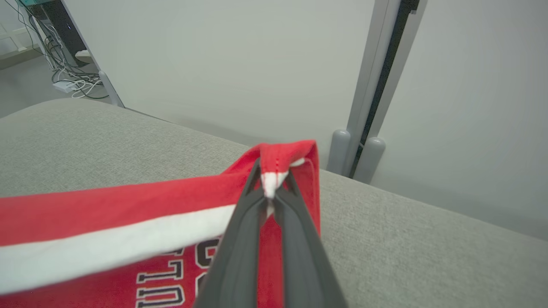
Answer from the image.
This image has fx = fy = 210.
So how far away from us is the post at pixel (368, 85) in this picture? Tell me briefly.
Close to 0.386 m.
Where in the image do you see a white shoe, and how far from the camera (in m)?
This photo doesn't show any white shoe.
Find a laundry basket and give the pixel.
No laundry basket in view, so I can't say.
